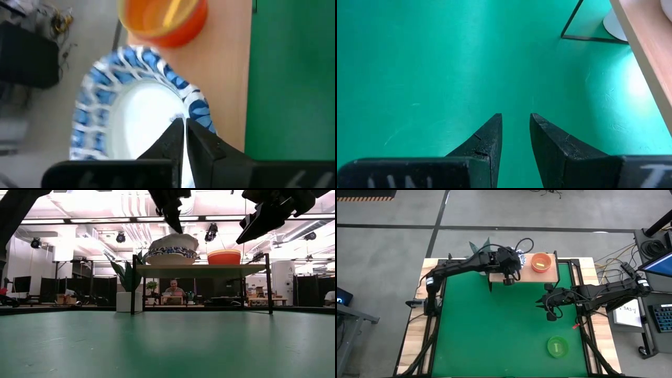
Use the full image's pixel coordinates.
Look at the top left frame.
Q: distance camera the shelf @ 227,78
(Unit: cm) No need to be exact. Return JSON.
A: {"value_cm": 20}
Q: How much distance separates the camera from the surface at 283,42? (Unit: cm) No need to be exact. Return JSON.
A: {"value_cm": 31}
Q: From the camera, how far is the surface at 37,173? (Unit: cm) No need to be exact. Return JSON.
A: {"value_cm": 198}
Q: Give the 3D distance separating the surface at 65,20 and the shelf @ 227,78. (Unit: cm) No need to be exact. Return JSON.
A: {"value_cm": 280}
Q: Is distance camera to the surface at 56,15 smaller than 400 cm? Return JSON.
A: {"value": true}
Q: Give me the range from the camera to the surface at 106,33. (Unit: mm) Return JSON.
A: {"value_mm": 1870}
